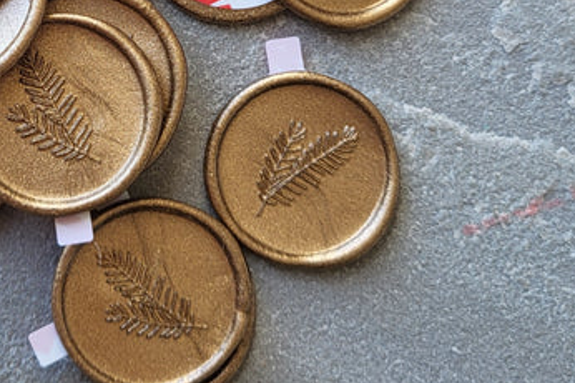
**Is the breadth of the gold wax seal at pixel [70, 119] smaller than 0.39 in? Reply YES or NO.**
NO.

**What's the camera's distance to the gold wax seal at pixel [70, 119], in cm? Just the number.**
20.1

